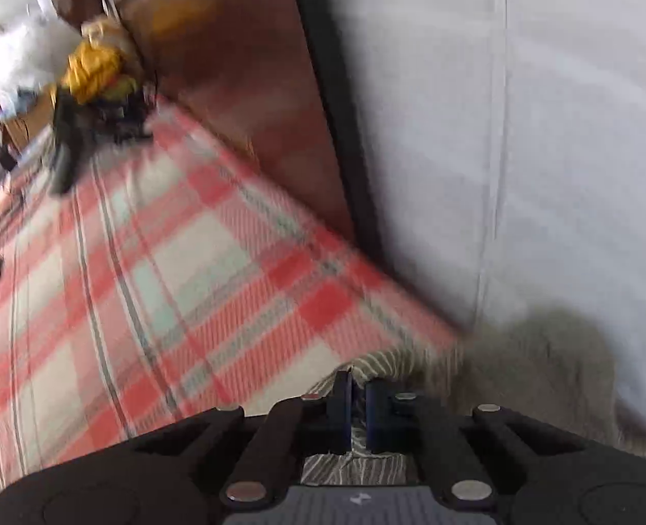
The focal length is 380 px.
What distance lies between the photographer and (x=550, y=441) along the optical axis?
67 mm

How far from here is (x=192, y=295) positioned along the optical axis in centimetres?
29.5

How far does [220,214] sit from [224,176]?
6.2 cm

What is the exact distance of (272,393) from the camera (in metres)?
0.224

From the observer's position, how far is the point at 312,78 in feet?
0.641

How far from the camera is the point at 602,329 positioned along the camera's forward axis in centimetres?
14.2

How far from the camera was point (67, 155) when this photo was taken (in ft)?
1.709

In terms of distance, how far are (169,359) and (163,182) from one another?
0.801 feet

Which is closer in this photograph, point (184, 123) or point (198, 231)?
point (198, 231)

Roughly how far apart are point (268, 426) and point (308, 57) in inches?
7.05

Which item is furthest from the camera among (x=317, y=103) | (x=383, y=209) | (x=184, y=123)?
(x=184, y=123)

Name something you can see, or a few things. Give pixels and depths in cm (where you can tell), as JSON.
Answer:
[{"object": "shirt", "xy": [546, 366]}, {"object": "bedcover", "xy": [120, 289], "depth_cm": 33.5}, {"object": "dark wooden headboard", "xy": [248, 73]}, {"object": "white brick wall", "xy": [556, 135]}]

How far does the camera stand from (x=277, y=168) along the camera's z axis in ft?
1.066

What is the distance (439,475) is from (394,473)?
0.334ft

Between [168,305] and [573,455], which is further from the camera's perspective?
[168,305]

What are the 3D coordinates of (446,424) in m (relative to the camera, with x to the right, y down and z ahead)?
(0.028, 0.037, 0.080)

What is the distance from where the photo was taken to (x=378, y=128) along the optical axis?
0.690 feet

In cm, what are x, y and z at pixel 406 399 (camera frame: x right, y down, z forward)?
(2.2, 3.7, 9.9)
